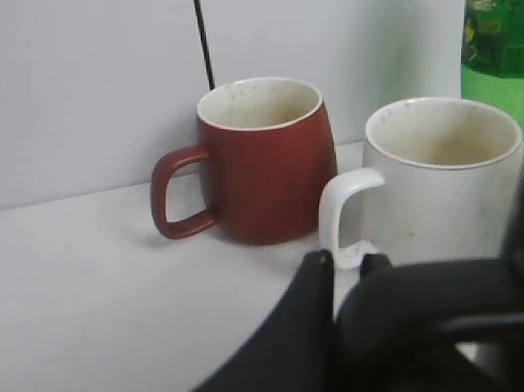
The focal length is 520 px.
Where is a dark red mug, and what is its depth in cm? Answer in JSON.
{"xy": [259, 157], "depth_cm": 29.8}
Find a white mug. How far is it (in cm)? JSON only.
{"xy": [441, 179], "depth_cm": 24.8}
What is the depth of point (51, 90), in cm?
35.5
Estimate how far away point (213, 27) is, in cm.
37.0
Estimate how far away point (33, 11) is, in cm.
33.0
